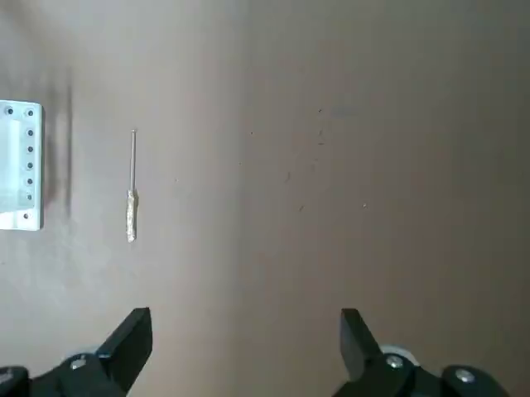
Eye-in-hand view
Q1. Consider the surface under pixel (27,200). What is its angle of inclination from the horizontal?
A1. 5 degrees

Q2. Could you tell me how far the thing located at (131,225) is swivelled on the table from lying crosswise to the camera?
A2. 88 degrees

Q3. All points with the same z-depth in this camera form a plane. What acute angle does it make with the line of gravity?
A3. 85 degrees

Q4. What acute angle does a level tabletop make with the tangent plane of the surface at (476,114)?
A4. 0 degrees

